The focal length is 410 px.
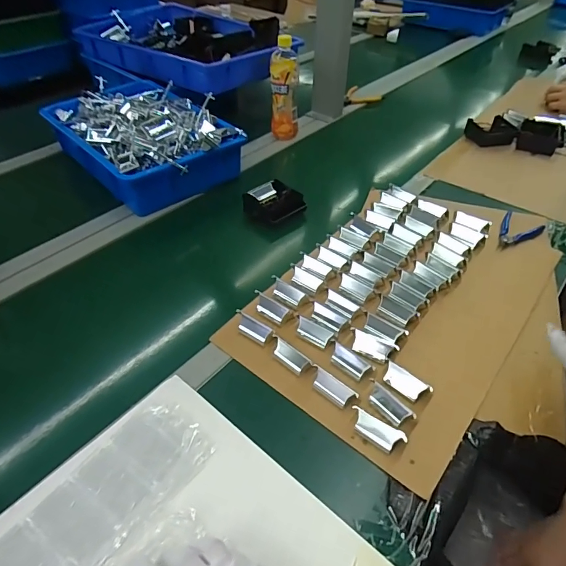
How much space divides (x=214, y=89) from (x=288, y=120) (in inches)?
7.89

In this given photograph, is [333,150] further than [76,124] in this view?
Yes

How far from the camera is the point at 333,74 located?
44.29 inches

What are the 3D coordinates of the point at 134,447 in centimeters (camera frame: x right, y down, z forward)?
(-16.0, 17.7, 44.5)

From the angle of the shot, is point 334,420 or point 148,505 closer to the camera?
point 148,505

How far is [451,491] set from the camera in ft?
1.440

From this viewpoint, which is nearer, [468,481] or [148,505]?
[148,505]

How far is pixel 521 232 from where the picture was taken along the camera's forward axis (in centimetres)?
73.7

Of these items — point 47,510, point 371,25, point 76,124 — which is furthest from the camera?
point 371,25

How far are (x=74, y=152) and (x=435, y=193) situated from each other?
2.638 feet

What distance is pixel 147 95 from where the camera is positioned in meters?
0.967

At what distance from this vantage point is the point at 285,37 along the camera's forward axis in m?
0.967

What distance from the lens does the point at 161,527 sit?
38.8cm

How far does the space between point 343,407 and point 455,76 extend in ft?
7.564

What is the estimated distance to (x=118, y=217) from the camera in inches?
30.56

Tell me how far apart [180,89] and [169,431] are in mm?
865

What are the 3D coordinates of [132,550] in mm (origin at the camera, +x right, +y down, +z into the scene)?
(-139, 248, 383)

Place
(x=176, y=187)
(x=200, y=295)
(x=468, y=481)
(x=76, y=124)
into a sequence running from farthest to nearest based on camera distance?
1. (x=200, y=295)
2. (x=76, y=124)
3. (x=176, y=187)
4. (x=468, y=481)

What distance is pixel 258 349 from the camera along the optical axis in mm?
551

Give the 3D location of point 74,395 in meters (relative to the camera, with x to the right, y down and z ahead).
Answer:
(-0.532, 0.288, 1.057)

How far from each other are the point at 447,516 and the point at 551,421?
0.184 metres

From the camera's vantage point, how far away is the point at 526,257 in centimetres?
70.6

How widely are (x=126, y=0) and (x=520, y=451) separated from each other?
1.791 metres
